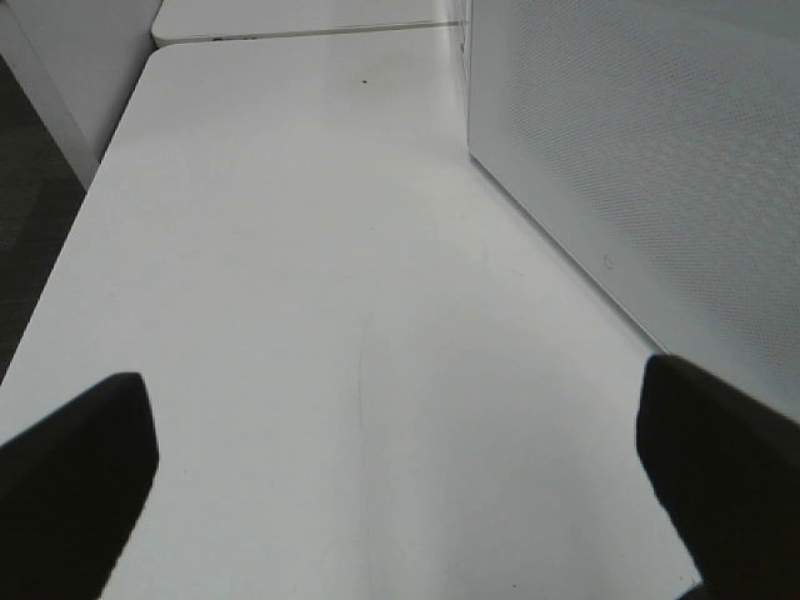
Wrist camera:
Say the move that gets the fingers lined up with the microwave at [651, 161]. Right: 144 mm, up: 8 mm.
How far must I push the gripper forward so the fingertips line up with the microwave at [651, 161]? 238 mm.
